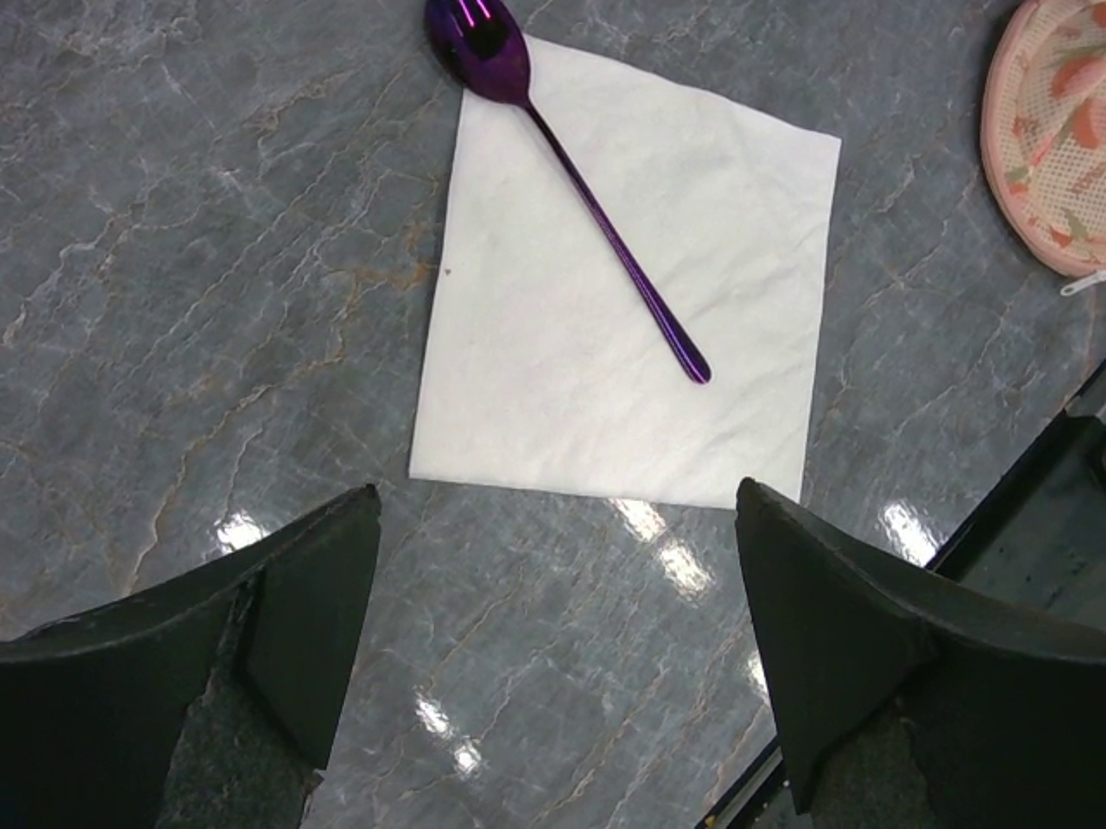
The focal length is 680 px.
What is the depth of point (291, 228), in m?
0.277
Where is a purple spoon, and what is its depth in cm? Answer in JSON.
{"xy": [477, 42], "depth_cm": 28.3}
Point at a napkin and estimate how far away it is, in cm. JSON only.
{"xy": [559, 389], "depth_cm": 31.3}
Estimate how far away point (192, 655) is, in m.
0.075
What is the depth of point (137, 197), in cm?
25.9
